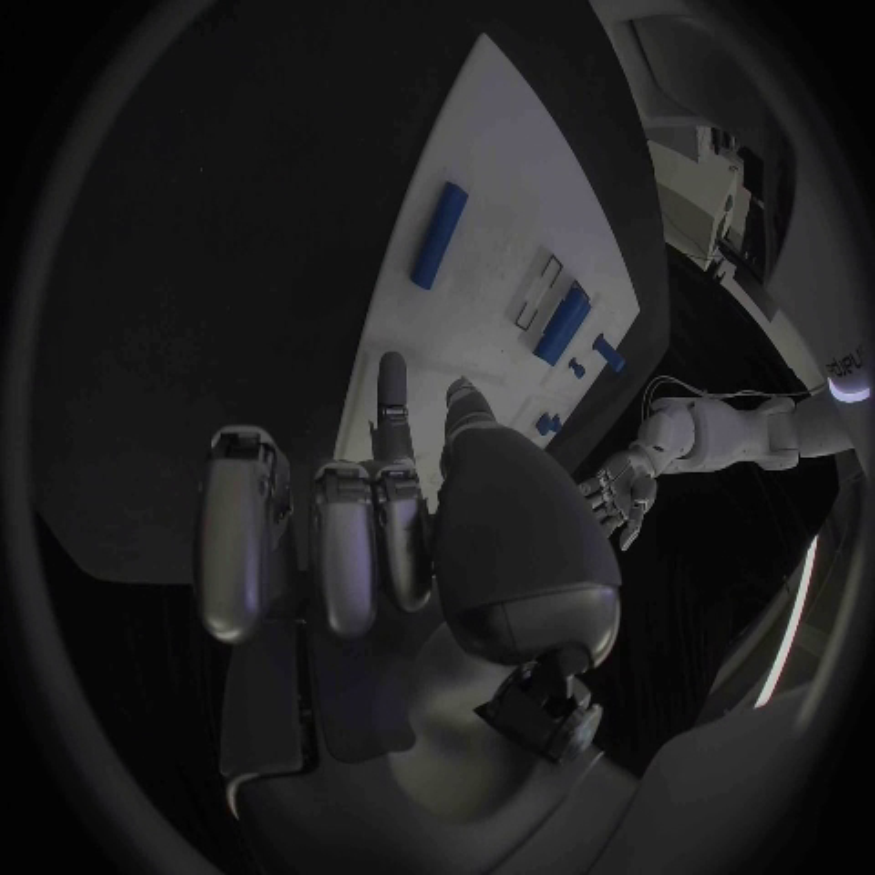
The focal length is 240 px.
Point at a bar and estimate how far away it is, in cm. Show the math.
Location: (438, 236)
Edges: (418, 284), (457, 186)
Size in pixels = sqrt((457 - 418)^2 + (284 - 186)^2) = 105 px
Actual size ≈ 5.1 cm
Distance from the camera = focal length * actual size / size in pixels = 240 * 5.1 / 105 = 11.7 cm
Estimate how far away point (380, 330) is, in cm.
15.4
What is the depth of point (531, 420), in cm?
32.0
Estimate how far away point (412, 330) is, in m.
0.165
